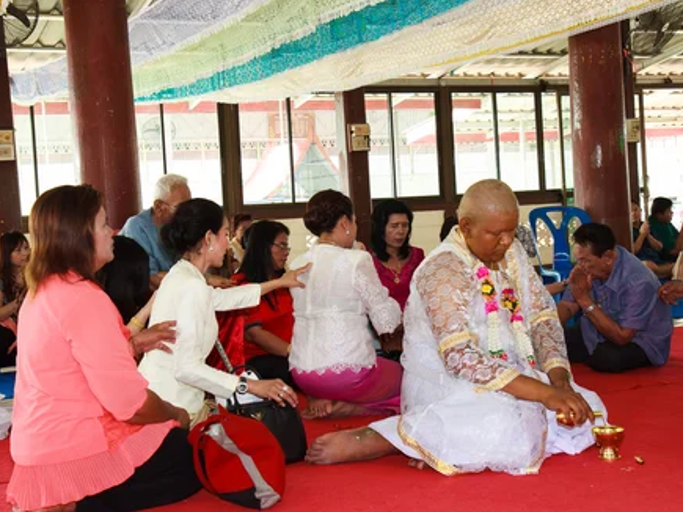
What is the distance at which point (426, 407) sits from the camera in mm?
3154

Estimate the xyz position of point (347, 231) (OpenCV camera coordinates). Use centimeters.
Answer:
(3, -11, 404)

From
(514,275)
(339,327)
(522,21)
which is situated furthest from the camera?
(522,21)

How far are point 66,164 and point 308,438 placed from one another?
812cm

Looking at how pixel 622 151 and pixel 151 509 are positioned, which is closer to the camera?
pixel 151 509

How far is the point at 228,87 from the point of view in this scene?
21.6 feet

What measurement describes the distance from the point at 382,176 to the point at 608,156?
236 inches

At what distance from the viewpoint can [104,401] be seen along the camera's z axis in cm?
265

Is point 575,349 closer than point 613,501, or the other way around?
point 613,501

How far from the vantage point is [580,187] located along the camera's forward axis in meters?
7.09

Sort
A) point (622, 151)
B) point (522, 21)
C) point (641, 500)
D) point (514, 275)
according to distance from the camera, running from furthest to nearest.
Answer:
point (622, 151)
point (522, 21)
point (514, 275)
point (641, 500)

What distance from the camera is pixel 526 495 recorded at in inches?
112

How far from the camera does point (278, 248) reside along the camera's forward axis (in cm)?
469

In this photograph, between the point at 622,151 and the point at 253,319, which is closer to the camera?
the point at 253,319

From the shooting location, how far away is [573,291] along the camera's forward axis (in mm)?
4930

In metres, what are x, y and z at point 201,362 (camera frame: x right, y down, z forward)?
(-0.46, 0.35, 3.10)

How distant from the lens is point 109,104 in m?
4.68

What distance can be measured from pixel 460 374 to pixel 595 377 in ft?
7.15

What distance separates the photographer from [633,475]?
2991mm

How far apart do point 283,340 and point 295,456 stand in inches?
55.5

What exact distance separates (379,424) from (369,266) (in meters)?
0.86

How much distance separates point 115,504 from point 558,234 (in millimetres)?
5222

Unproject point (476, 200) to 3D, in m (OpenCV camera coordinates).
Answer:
(0.44, -0.18, 3.04)
